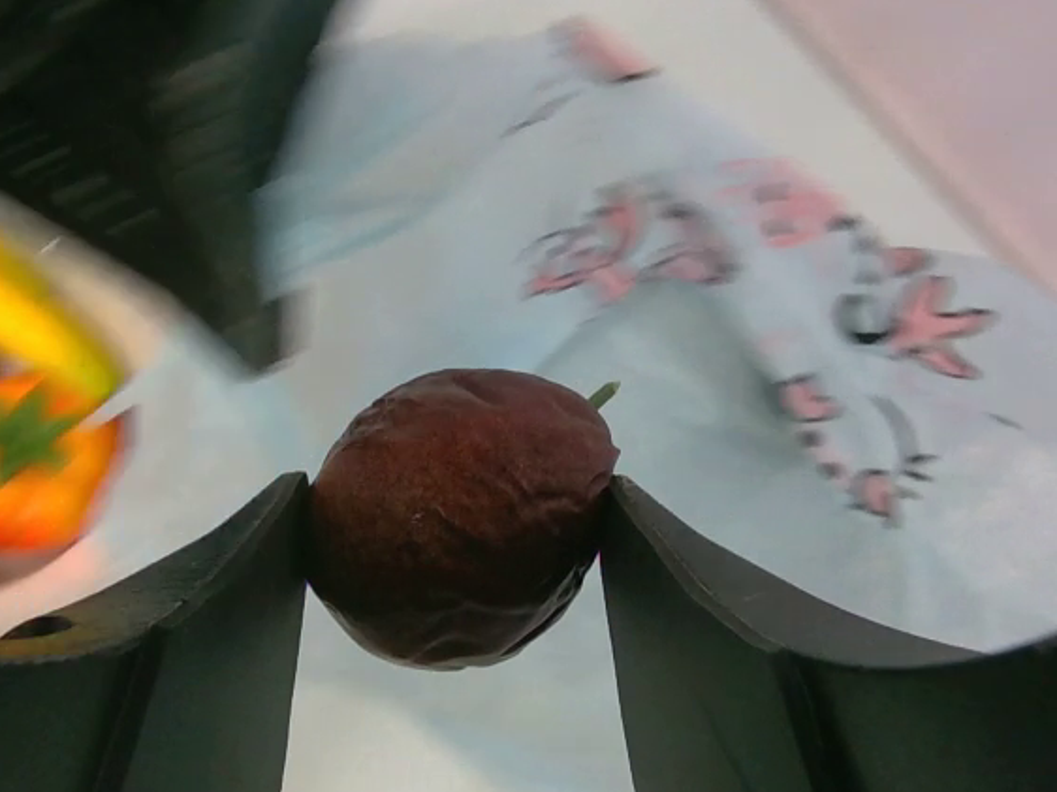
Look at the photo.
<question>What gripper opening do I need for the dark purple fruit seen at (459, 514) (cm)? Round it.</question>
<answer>~5cm</answer>
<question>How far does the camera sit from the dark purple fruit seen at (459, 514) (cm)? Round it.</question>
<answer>~12cm</answer>
